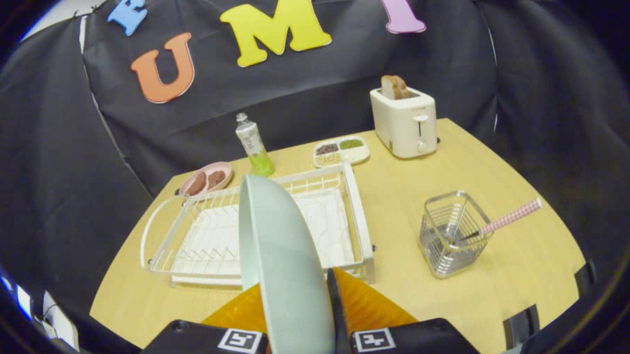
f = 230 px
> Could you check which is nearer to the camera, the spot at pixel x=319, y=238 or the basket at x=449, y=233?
The basket at x=449, y=233.
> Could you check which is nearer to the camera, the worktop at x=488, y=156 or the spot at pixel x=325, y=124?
The worktop at x=488, y=156.
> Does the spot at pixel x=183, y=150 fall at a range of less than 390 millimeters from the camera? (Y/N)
N.
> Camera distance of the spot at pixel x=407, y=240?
0.341 meters.
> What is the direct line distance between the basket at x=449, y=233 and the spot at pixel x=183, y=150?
0.946 meters.
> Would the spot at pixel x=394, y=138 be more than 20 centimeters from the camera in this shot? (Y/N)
Y.
